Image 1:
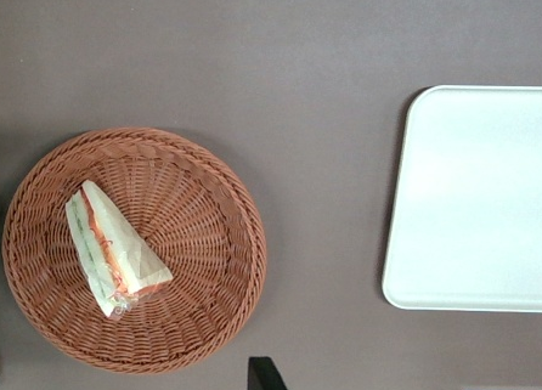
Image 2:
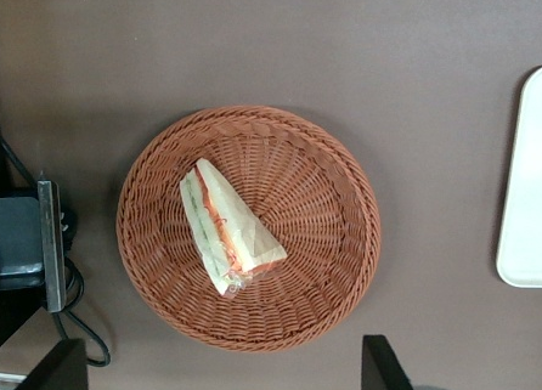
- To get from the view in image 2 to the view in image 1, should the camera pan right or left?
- right
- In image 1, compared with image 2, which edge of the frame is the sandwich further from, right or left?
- right
